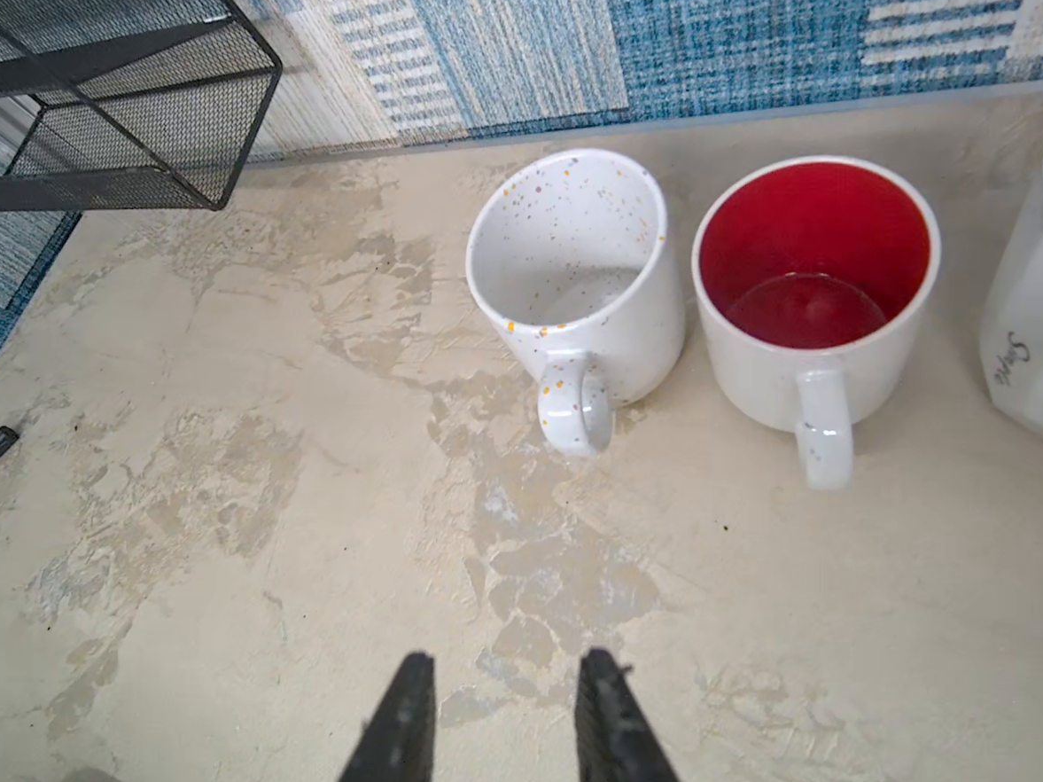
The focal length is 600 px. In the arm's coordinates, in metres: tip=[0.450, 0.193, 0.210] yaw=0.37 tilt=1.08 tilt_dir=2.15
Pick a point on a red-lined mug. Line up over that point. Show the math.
Red-lined mug: pixel (820, 238)
Spot straight below the gripper: (676, 734)
Error right in the image ~ 0.099 m
Error up in the image ~ 0.176 m
Image right, in the arm's axes = (cos(yaw), sin(yaw)) = (cos(0.37), sin(0.37)) = (0.932, 0.362)
Image up, in the arm's axes = (-sin(yaw), cos(yaw)) = (-0.362, 0.932)
Move = error right * image right + error up * image up = 0.099 * (0.932, 0.362) + 0.176 * (-0.362, 0.932) = (0.029, 0.200) m
New position = tip + move = (0.450, 0.193) + (0.029, 0.200) = (0.479, 0.393) m
Length of the move = sqrt(0.029**2 + 0.200**2) = 0.202 m
Lined up to begin with (within 0.02 m)? 0.202 >= 0.02, so no
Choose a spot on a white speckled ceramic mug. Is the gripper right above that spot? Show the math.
White speckled ceramic mug: pixel (572, 260)
Spot straight below the gripper: (676, 734)
Error right in the image ~ -0.017 m
Error up in the image ~ 0.209 m
Image right, in the arm's axes = (cos(yaw), sin(yaw)) = (cos(0.37), sin(0.37)) = (0.932, 0.362)
Image up, in the arm's axes = (-sin(yaw), cos(yaw)) = (-0.362, 0.932)
Move = error right * image right + error up * image up = -0.017 * (0.932, 0.362) + 0.209 * (-0.362, 0.932) = (-0.092, 0.189) m
New position = tip + move = (0.450, 0.193) + (-0.092, 0.189) = (0.358, 0.382) m
Length of the move = sqrt((-0.092)**2 + 0.189**2) = 0.210 m
Lined up (within 0.02 m)? 0.210 >= 0.02, so no
